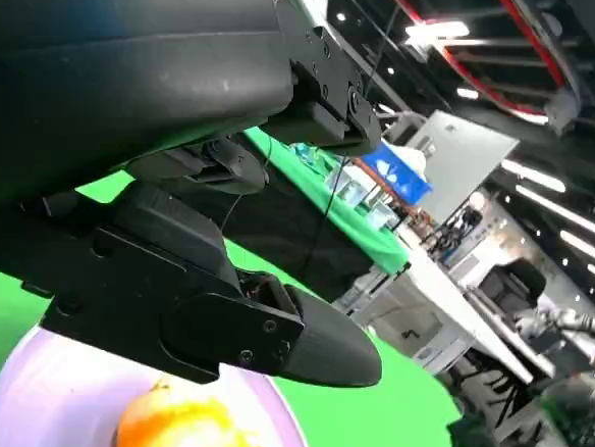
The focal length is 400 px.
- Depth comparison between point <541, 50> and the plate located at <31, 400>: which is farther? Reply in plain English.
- That's point <541, 50>.
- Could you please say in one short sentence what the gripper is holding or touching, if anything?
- The gripper doesn't appear to be holding anything.
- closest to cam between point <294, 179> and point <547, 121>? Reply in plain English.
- Point <294, 179>.
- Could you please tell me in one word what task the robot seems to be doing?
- Grasping
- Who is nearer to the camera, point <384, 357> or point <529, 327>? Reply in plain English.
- Point <384, 357>, it seems.
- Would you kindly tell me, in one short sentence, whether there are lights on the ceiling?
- Yes, there are bright lights on the ceiling.
